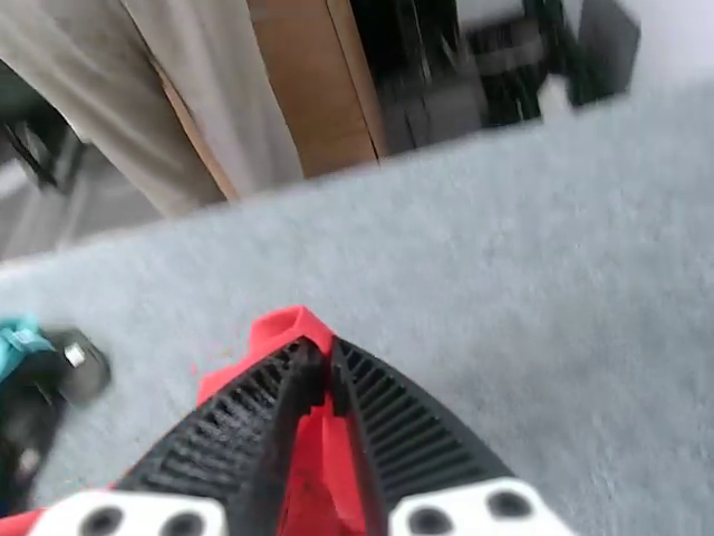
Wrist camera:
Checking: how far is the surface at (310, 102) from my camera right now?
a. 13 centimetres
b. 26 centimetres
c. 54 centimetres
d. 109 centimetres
d
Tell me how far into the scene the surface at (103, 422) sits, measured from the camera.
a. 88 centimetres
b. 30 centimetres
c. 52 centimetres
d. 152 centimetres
c
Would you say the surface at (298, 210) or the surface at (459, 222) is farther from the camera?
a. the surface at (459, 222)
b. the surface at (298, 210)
b
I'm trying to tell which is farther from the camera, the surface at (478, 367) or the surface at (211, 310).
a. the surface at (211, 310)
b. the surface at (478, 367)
a
